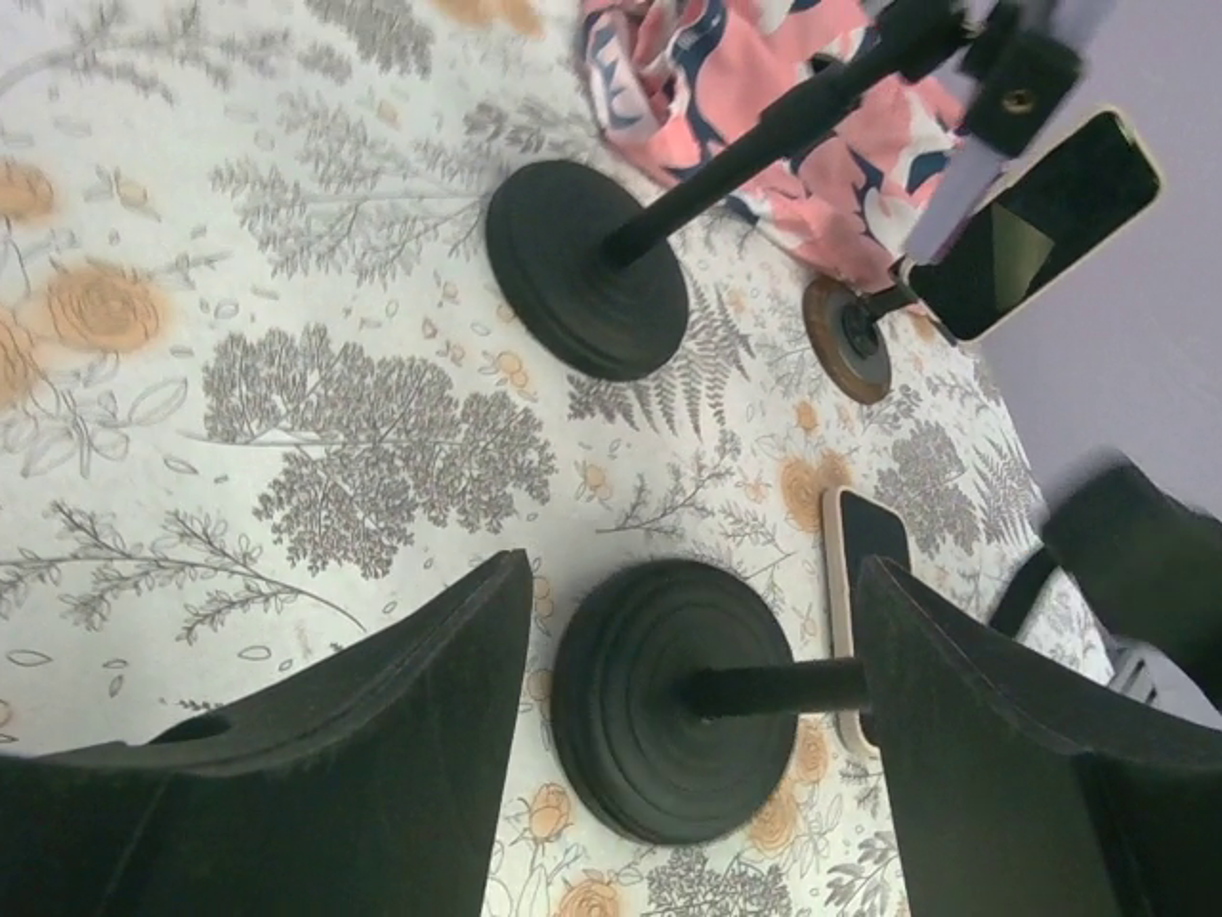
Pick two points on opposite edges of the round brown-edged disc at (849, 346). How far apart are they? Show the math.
Actual size ≈ 9.1 cm
Edges: (809, 285), (882, 397)
Size in the image = sqrt((882 - 809)^2 + (397 - 285)^2) = 134 px
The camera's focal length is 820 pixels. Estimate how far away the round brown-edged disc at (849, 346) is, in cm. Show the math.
Depth = focal length * actual size / size in the image = 820 * 9.1 / 134 = 55.7 cm
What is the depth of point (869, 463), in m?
0.539
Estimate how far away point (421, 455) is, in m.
0.299
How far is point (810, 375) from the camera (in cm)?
52.0
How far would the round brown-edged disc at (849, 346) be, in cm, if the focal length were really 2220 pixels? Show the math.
Depth = focal length * actual size / size in the image = 2220 * 9.1 / 134 = 150.8 cm
